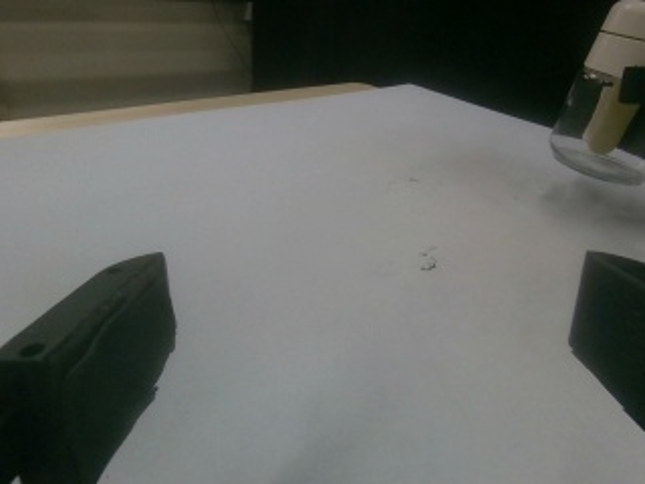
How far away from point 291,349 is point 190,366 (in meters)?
0.04

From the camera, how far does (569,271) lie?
285 mm

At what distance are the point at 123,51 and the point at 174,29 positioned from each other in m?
0.20

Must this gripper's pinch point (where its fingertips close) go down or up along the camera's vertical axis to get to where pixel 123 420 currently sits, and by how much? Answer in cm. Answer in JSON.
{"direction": "down", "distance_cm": 2.2}

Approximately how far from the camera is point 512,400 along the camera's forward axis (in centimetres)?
18.8

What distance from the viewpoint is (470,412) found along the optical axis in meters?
0.18

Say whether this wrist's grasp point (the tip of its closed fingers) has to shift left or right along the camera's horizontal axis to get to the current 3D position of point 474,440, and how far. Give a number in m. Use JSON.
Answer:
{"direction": "right", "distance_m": 0.048}

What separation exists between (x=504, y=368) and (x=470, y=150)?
1.021ft

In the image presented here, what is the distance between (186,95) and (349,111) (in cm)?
137.2

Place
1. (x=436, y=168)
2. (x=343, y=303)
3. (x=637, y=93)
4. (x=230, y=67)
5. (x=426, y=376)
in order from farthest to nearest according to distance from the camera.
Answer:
(x=230, y=67) > (x=436, y=168) > (x=637, y=93) > (x=343, y=303) > (x=426, y=376)

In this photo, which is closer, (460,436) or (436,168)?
(460,436)

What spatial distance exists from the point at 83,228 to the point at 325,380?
167 mm

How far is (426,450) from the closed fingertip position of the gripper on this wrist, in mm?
91

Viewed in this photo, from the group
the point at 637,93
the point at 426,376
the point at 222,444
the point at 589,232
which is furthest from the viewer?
the point at 589,232

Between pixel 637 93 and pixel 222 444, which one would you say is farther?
pixel 637 93

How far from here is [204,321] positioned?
8.04 inches

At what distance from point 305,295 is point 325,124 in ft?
0.94

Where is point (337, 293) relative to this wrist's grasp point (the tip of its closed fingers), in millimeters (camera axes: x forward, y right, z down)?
(120, -3, 20)

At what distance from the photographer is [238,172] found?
34.1 centimetres

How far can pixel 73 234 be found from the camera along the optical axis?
0.25 meters

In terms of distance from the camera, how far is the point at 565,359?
213 mm

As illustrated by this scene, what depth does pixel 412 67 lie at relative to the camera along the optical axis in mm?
1045

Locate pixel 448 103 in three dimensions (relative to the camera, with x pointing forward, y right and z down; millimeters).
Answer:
(619, 180, -197)

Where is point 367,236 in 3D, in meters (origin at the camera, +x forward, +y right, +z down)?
(0.286, 0.030, -0.003)

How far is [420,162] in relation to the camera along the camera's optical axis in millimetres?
412

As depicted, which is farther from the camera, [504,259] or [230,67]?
[230,67]

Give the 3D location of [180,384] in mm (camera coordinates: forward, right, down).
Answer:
(174, -56, 56)
